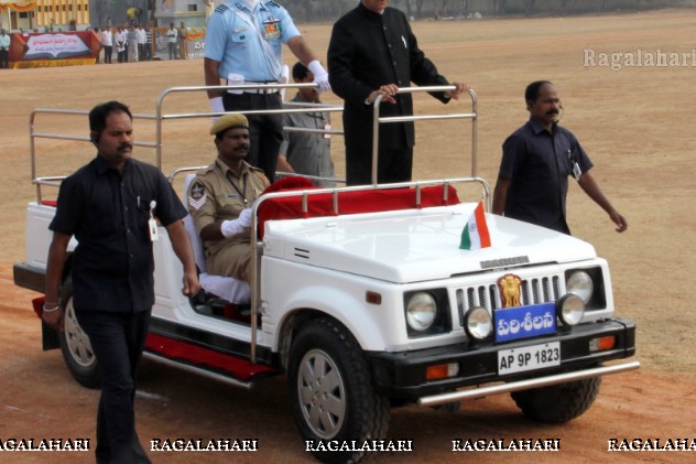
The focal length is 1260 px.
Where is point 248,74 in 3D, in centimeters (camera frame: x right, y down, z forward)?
(-67, -106, 846)

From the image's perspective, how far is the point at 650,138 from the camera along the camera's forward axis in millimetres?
20955

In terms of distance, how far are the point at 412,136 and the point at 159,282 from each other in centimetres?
180

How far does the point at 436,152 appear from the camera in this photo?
2037cm

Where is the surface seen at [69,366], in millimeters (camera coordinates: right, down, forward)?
(-1755, 847, 8012)

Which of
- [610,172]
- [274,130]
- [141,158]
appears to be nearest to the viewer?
[274,130]

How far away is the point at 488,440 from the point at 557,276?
3.19ft

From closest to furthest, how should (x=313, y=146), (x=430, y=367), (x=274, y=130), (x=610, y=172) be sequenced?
(x=430, y=367) → (x=274, y=130) → (x=313, y=146) → (x=610, y=172)

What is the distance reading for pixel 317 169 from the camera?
10.3 m

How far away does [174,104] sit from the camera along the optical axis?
100 ft

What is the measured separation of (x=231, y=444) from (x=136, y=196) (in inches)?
59.1

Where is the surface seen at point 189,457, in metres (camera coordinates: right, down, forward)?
(-0.82, 1.17, 6.56)

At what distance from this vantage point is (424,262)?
19.9 feet

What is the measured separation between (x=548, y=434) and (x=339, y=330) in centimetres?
138

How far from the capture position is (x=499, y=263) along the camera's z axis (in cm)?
623

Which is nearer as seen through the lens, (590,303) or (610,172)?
(590,303)

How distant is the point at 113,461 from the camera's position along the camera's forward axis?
5.92 metres

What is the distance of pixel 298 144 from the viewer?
1028 centimetres

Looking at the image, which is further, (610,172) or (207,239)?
(610,172)

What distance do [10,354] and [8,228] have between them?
593 centimetres

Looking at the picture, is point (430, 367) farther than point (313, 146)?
No

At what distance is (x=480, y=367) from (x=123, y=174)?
1.95 meters

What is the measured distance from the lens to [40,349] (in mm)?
8937
